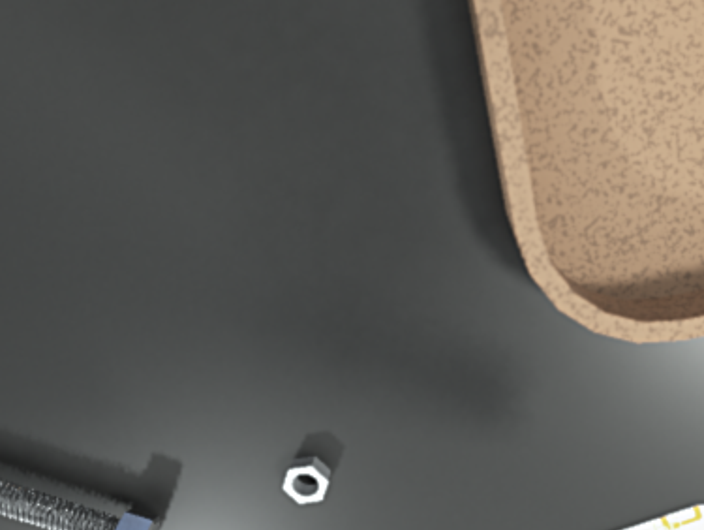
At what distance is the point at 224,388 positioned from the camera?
0.513 ft

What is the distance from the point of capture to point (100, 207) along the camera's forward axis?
5.85 inches

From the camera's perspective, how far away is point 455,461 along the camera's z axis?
154mm

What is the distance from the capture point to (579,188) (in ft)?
0.428

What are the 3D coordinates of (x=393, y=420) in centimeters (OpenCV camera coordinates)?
(1.0, 3.7, 15.3)

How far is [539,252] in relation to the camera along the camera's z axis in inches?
4.75

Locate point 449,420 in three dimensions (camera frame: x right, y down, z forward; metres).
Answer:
(0.023, 0.037, 0.151)

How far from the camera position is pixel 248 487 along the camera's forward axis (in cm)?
16.3

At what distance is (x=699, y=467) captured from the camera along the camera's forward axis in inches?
5.74

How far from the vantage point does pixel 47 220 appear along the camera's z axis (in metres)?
0.151

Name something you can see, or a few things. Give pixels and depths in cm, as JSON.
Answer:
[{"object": "nut", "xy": [303, 489], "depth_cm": 15.9}, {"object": "bolt", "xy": [59, 515], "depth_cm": 16.2}]
